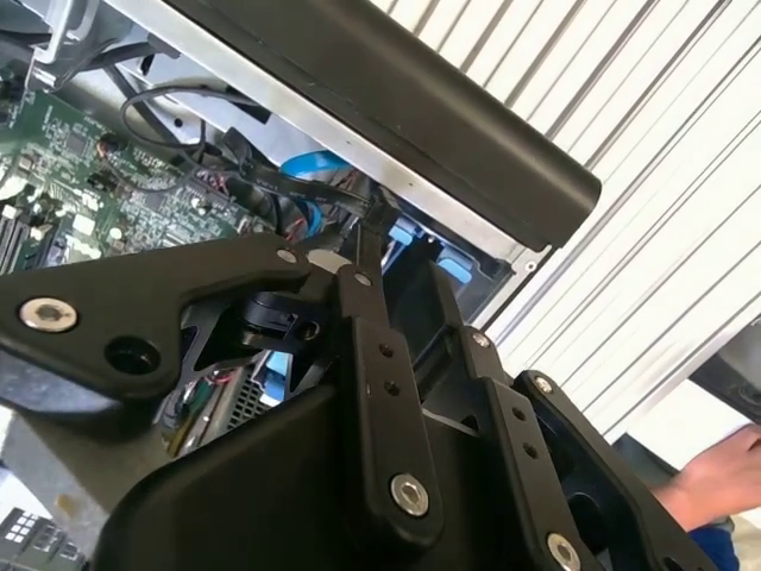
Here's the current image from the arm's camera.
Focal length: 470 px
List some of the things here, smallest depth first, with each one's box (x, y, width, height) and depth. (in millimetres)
- black cable: [240, 162, 130, 55]; 154 mm
- blue cable: [281, 150, 70, 28]; 183 mm
- black cable: [82, 42, 75, 29]; 204 mm
- black cable: [120, 86, 140, 62]; 224 mm
- blue cable: [307, 202, 16, 35]; 251 mm
- black cable: [100, 152, 97, 42]; 323 mm
- green circuit board: [0, 92, 271, 183]; 332 mm
- black cable: [270, 195, 15, 41]; 333 mm

